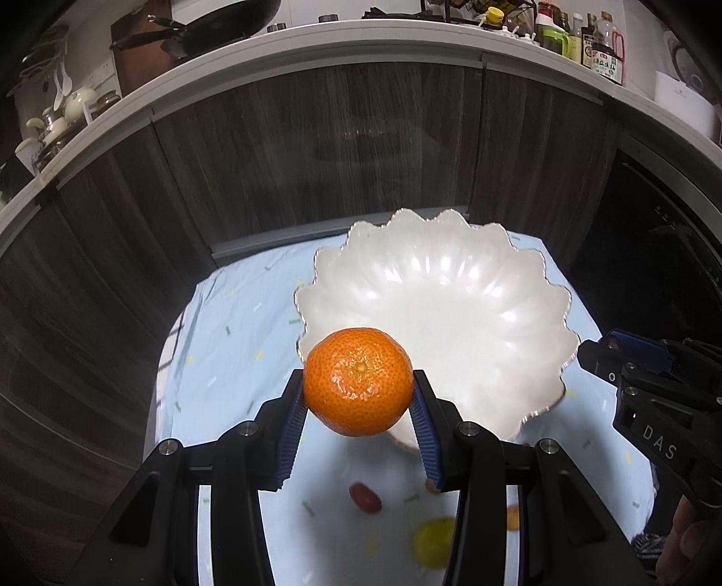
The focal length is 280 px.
Does the point at (592, 268) lie farther from the camera than the point at (377, 125)? (Y/N)
Y

How far is the point at (132, 248) from where the picture was taken? Answer in a sentence.
I'd estimate 19.7 inches.

Quick one: depth of the point at (425, 349)? Tell me briefly.
About 11.4 inches from the camera.

What's the distance between the point at (592, 268) and the point at (425, 349)? Tell me briefly.
Roughly 27.3 inches in a straight line.

